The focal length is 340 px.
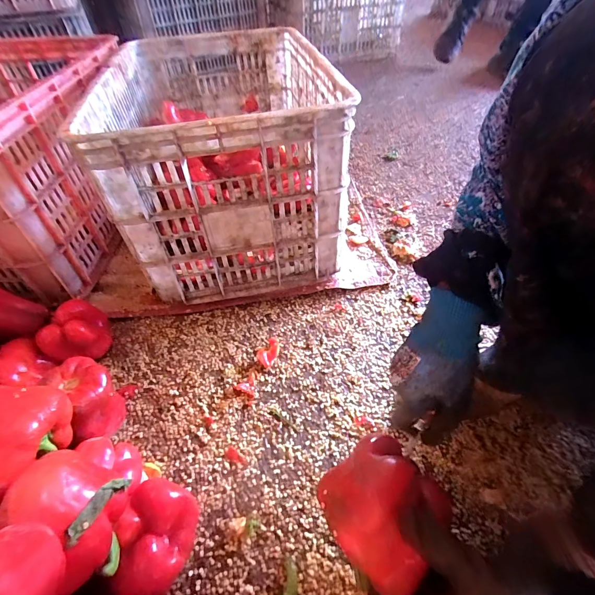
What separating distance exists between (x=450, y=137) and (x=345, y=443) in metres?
0.975

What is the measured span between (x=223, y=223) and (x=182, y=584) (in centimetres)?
43.2

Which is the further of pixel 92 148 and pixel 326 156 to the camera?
pixel 326 156

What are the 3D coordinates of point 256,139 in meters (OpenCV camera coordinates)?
(-0.049, -0.188, 0.403)

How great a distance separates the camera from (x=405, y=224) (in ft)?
2.413

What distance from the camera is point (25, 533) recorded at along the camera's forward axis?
0.749ft

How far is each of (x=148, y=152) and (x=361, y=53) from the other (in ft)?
4.821

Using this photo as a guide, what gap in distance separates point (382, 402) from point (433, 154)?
0.778 metres

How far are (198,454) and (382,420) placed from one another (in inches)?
9.71

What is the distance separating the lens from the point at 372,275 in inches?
24.92

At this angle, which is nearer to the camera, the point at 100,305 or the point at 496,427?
the point at 496,427

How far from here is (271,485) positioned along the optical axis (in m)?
0.414

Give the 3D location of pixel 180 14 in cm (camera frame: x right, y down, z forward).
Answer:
(-41.5, -100.7, 120.7)

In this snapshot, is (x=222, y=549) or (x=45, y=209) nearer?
(x=222, y=549)

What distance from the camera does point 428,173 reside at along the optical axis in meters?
0.899

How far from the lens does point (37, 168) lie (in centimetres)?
49.9

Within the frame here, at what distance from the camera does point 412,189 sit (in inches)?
33.11

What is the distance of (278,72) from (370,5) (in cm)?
95.1

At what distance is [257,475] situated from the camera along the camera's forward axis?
0.421 meters

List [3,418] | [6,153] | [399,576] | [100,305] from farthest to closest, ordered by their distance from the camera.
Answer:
[100,305] > [6,153] > [3,418] > [399,576]

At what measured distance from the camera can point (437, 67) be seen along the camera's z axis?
1402mm

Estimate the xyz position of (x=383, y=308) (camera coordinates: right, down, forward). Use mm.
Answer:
(150, 19, 588)

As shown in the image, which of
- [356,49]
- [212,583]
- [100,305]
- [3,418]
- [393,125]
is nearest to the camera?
[3,418]
